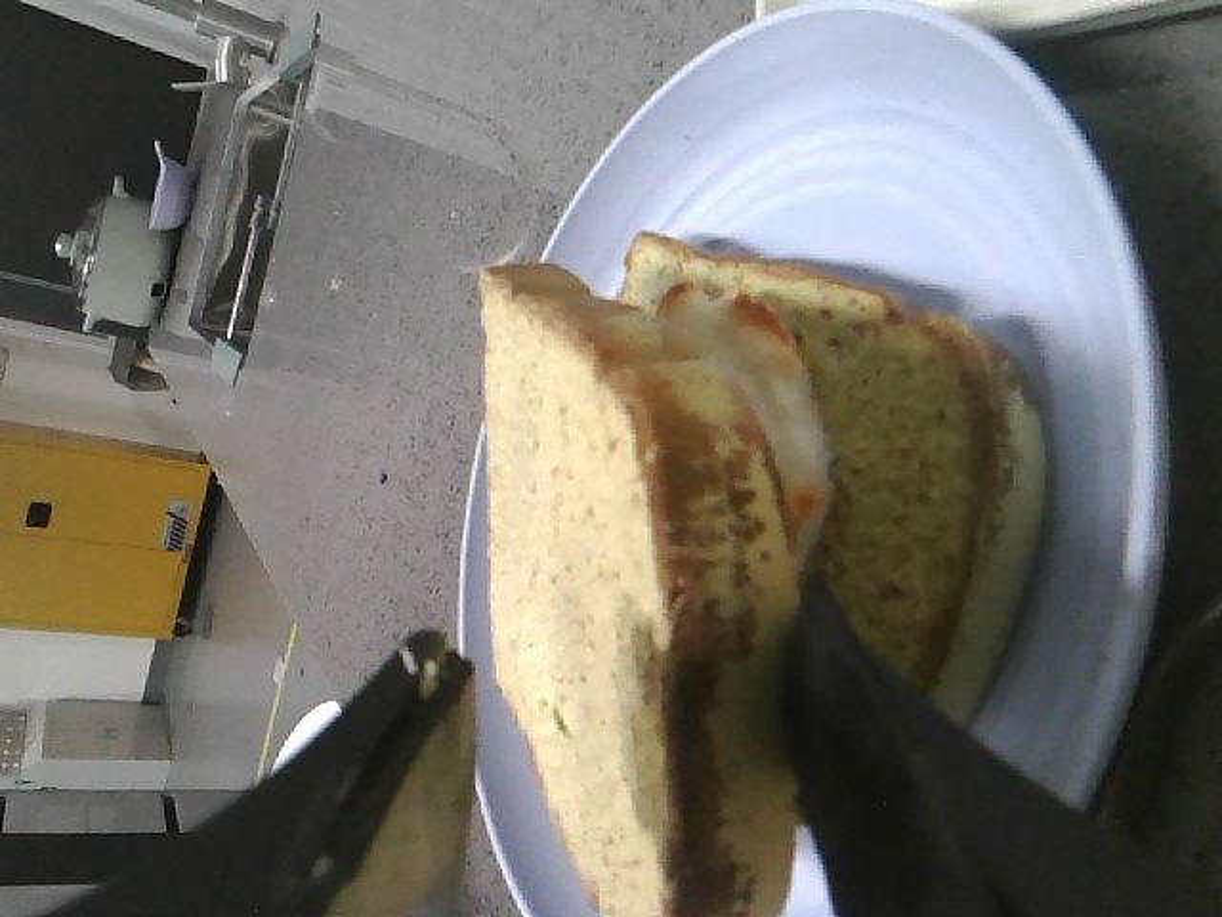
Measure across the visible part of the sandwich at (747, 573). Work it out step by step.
True size ≈ 9.5 cm
Opposite edges: (491, 582), (1023, 565)
Size in pixels = sqrt((1023 - 491)^2 + (582 - 565)^2) = 532 px
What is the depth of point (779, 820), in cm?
10.9
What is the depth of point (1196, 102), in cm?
15.5
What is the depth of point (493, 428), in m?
0.18
